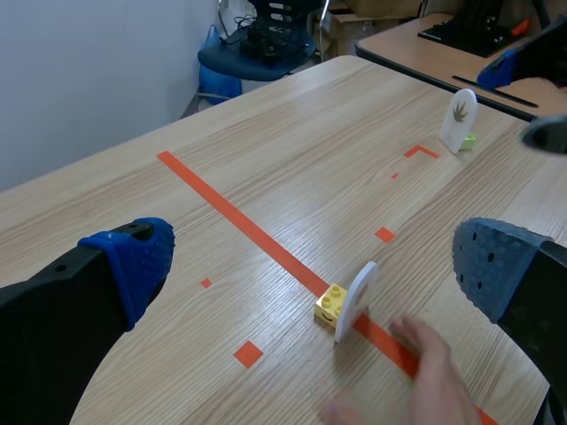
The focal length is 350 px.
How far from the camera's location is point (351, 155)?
53.4 cm

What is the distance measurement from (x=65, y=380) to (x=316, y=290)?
30.6 centimetres

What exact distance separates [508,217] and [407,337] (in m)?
0.251

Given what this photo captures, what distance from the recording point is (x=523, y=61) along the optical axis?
0.319 metres

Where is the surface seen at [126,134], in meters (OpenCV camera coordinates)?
(-0.605, -0.324, 1.308)

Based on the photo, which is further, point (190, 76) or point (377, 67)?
point (190, 76)

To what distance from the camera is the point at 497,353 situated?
1.065 ft

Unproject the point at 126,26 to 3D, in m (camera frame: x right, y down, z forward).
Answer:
(-0.552, -0.669, 1.188)

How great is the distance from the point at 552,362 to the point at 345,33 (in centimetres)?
255.7

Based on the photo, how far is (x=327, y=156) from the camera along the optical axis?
530mm

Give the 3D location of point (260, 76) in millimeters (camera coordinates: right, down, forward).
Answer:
(-107, -600, 1452)

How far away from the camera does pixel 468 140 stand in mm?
543

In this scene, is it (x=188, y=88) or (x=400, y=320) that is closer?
(x=400, y=320)

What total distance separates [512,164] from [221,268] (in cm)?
47.1

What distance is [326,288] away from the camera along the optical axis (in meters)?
0.368

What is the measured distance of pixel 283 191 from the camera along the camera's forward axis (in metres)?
0.471

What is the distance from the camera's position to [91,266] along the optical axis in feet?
0.266

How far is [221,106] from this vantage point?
2.033 ft

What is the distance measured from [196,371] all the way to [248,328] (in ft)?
0.196

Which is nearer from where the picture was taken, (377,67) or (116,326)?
(116,326)

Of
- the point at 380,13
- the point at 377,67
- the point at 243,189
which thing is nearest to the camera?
the point at 243,189

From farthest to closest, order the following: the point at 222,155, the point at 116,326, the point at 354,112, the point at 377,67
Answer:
the point at 377,67 > the point at 354,112 > the point at 222,155 > the point at 116,326

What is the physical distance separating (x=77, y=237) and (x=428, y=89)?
0.668 meters
